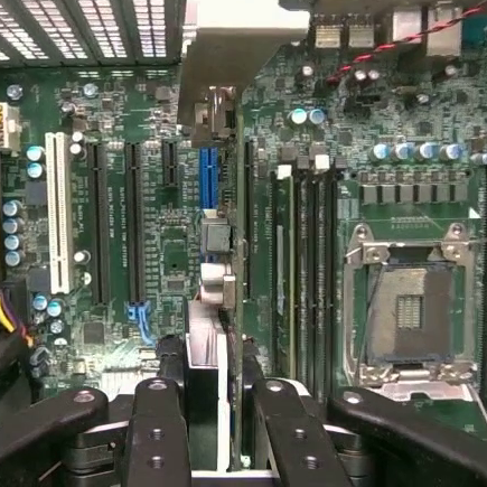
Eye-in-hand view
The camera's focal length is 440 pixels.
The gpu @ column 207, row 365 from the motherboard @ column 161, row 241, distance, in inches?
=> roughly 5.2 inches
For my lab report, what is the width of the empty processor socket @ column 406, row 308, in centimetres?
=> roughly 4.7 centimetres
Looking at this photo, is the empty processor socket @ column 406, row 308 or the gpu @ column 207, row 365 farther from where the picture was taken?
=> the empty processor socket
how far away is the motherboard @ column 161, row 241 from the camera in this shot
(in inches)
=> roughly 9.8 inches
